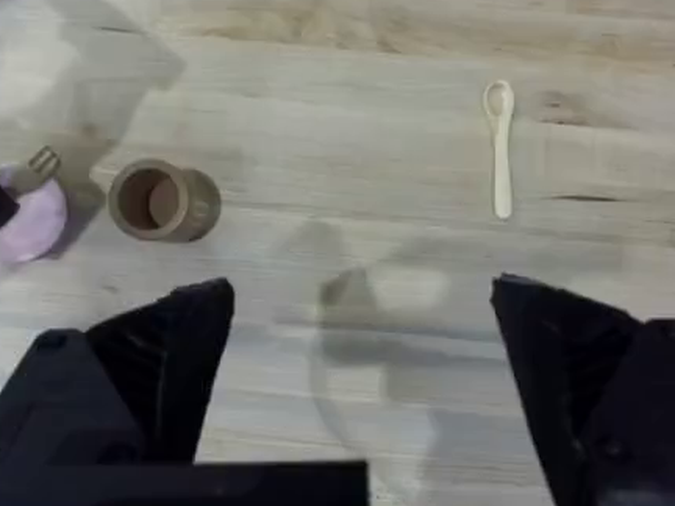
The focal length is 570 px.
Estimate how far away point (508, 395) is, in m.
0.455
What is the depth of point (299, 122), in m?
0.464
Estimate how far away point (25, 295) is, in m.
0.460
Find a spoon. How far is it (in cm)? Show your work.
Pixel: (500, 146)
Opposite edges: (498, 80), (498, 217)
Apparent span = 217 - 80 = 137 px
Actual span ≈ 11.2 cm
Distance = focal length × actual span / apparent span = 570 × 11.2 / 137 = 46.6 cm
